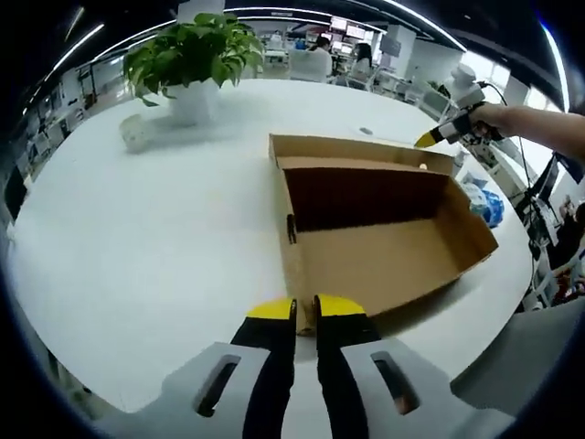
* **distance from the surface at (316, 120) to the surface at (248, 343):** 54.0 cm
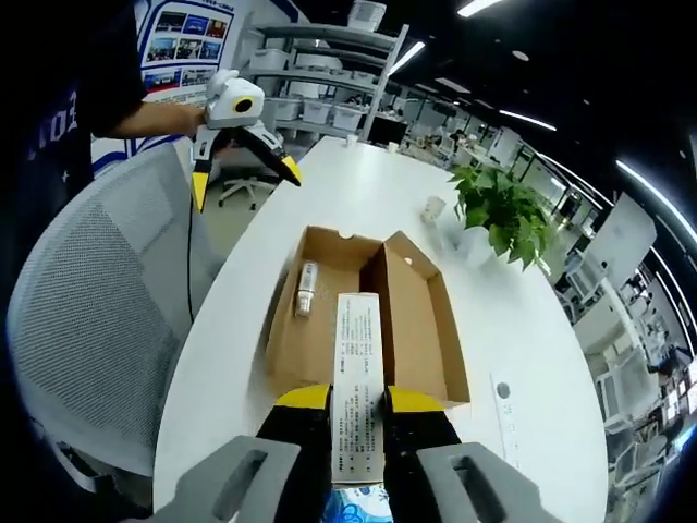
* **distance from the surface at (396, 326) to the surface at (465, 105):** 722.6 cm
